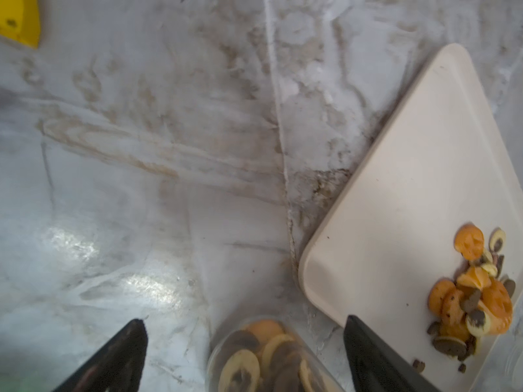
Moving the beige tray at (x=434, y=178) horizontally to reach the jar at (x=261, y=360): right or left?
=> Left
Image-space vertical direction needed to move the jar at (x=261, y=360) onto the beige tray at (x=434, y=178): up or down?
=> Up
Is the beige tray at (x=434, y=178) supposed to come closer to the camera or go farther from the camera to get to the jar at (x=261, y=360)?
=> Closer
